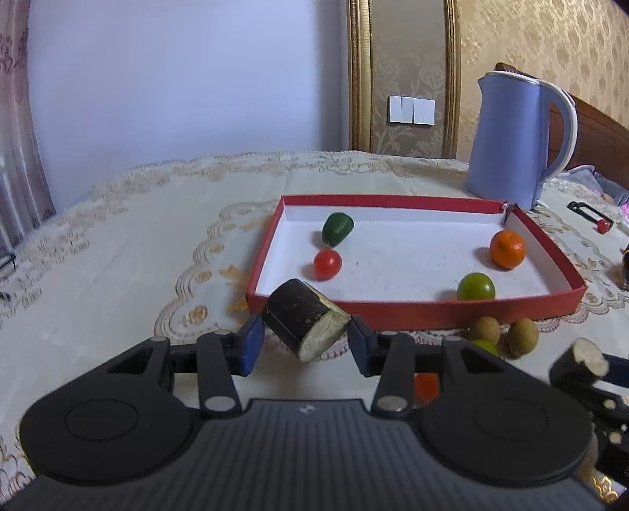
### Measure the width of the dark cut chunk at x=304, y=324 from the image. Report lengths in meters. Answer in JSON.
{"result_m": 0.040}

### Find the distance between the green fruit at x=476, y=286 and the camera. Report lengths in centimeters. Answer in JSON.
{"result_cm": 20.9}

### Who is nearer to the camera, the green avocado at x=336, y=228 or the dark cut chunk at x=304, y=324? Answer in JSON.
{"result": "dark cut chunk"}

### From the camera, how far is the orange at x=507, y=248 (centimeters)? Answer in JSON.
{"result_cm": 26.0}

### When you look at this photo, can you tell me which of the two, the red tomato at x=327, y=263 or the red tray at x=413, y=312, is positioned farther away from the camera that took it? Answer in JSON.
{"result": "red tomato"}

